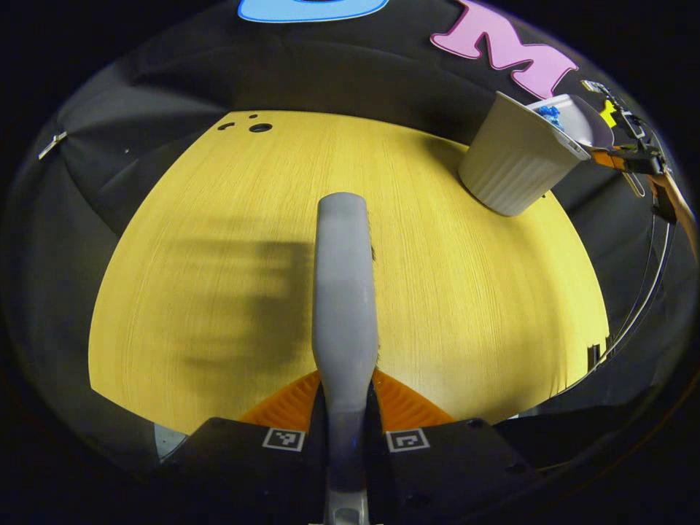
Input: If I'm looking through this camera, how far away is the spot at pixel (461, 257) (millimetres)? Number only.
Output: 301
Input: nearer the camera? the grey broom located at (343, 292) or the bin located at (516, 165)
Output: grey broom
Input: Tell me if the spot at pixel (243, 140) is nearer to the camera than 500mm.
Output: yes
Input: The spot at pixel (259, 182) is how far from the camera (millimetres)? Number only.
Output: 307
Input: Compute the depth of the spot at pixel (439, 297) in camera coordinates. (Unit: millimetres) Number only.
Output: 263
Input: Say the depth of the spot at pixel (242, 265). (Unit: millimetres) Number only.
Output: 240
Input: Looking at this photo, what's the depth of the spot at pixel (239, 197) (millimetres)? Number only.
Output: 287
